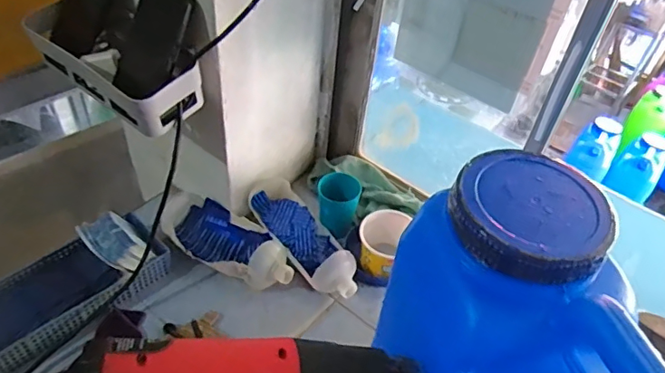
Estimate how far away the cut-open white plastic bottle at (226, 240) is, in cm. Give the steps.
Opposite edges: (165, 209), (293, 278)
True span: about 23.3 cm
Span in pixels = sqrt((293 - 165)^2 + (278 - 209)^2) = 145 px
Focal length: about 520 px
Depth = focal length * true span / span in pixels = 520 * 23.3 / 145 = 83.6 cm
